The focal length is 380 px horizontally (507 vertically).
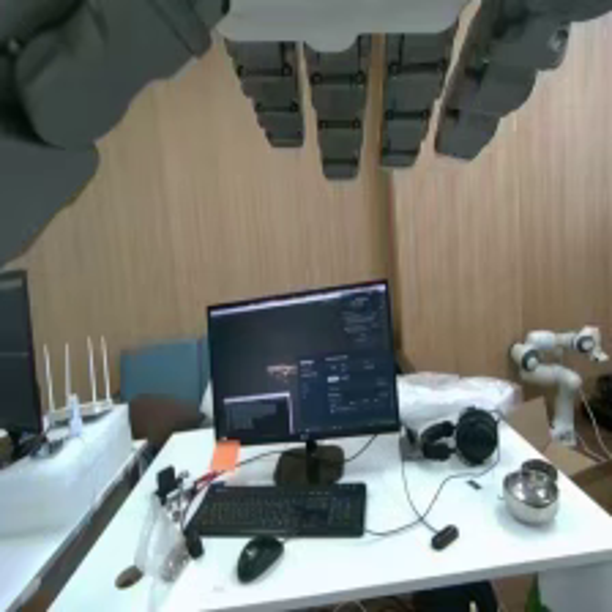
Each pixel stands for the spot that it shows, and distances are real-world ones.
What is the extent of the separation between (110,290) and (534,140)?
3151 mm

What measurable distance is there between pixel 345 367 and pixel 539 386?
2.249 meters

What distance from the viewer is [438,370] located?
2.629 meters

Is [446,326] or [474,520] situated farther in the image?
[446,326]

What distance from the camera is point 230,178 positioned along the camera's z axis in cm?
265.5

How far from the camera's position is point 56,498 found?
1008 mm

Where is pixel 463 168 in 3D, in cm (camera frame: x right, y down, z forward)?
(104.6, -70.2, 254.4)

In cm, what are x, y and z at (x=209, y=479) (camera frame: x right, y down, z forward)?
(-30.3, 39.6, 112.0)

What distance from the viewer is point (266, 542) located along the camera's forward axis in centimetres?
82.0

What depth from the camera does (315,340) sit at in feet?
3.550

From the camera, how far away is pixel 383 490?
97.6cm

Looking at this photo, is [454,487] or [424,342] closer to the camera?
[454,487]

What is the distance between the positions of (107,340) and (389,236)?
2.131 metres

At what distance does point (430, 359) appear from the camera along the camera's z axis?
103.25 inches

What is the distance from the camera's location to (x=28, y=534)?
39.79 inches

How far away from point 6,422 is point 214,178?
6.139 feet

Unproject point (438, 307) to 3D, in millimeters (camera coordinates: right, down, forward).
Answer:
(892, 15, 2594)

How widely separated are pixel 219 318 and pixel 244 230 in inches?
64.49

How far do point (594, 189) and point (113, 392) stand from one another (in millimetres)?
3691

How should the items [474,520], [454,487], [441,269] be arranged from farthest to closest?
[441,269] → [454,487] → [474,520]

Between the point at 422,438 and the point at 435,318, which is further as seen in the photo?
the point at 435,318

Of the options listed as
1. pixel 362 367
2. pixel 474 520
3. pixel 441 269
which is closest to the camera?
pixel 474 520

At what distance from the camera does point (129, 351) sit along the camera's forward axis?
256.8 centimetres
